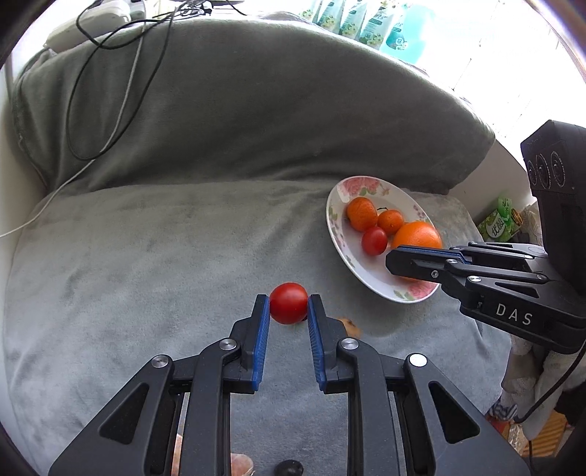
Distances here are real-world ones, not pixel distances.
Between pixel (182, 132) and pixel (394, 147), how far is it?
around 297 mm
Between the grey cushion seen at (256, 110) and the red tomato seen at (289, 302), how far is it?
around 212 mm
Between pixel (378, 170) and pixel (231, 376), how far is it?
around 357 mm
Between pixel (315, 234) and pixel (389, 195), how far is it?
around 136 mm
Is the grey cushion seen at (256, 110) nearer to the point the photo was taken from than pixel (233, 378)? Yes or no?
no
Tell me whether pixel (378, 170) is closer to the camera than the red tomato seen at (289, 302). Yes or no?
no
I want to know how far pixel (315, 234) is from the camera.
around 255 mm
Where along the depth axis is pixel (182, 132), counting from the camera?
around 218 mm
